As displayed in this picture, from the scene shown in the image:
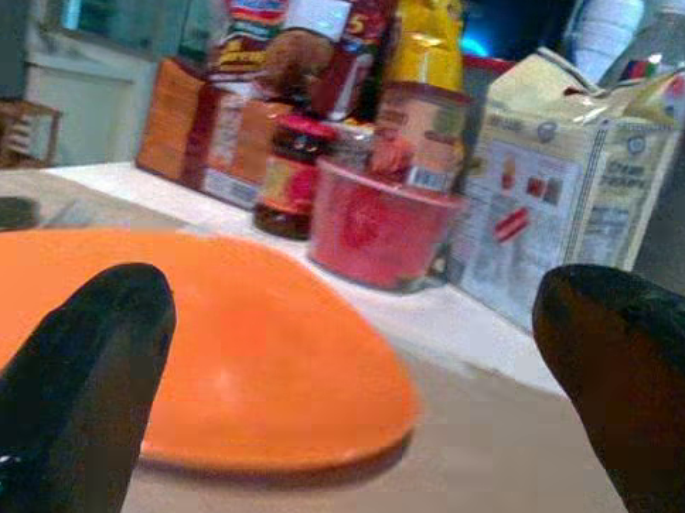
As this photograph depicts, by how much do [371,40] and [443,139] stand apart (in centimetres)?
16.9

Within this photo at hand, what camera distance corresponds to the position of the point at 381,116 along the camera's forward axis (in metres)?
0.477

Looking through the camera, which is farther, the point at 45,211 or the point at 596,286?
the point at 45,211

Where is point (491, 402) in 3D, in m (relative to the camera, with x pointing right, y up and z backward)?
(0.082, -0.080, -0.321)

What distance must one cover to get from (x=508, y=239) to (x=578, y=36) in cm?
33.5

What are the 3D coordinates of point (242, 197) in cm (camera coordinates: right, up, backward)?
(-10.5, 6.3, -58.9)

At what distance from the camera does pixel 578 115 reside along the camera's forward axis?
438mm

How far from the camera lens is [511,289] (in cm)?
48.0

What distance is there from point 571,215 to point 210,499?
34.5 cm

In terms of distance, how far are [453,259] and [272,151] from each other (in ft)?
0.652

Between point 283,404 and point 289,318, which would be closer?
point 283,404

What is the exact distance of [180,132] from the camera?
1.964ft

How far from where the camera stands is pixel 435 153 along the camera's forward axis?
0.436 m

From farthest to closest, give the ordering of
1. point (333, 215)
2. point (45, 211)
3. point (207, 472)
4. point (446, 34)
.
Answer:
point (446, 34) → point (333, 215) → point (45, 211) → point (207, 472)

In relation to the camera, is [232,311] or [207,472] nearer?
[207,472]

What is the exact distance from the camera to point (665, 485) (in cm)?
7.5

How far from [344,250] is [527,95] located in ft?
0.713

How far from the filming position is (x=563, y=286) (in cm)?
9.4

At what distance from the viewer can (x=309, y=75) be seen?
1.825 feet

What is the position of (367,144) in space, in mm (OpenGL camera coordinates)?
(24, 111, -559)

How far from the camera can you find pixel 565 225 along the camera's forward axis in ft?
1.425

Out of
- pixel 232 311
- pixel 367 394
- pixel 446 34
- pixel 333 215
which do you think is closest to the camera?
pixel 367 394

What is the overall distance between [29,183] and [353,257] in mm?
274
